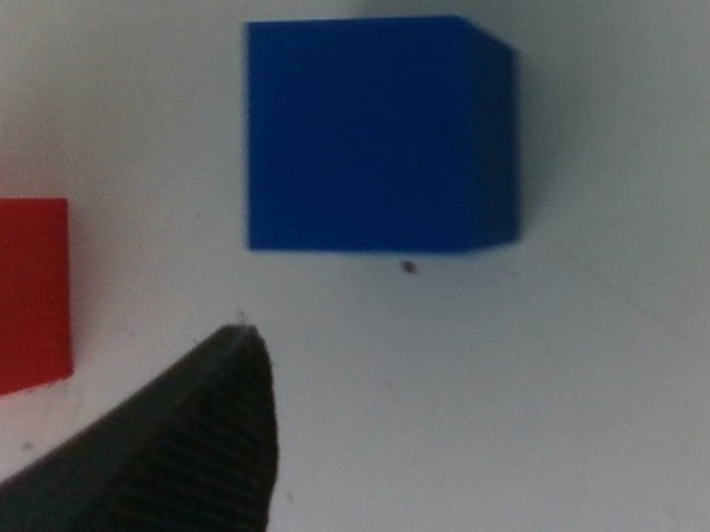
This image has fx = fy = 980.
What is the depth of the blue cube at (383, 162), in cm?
20.6
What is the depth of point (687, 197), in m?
0.242
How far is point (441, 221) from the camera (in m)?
0.201
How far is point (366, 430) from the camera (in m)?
0.253
